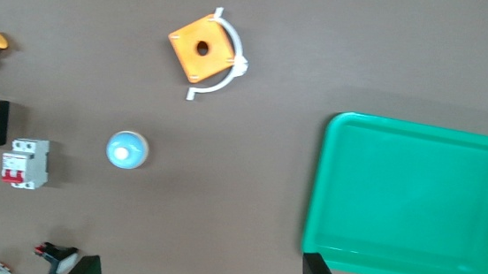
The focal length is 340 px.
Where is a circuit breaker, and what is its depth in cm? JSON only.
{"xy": [25, 164], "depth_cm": 51.7}
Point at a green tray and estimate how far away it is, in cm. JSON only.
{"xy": [408, 204], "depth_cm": 57.5}
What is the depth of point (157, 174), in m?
0.580
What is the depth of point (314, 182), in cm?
56.2
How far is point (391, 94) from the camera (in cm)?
55.3
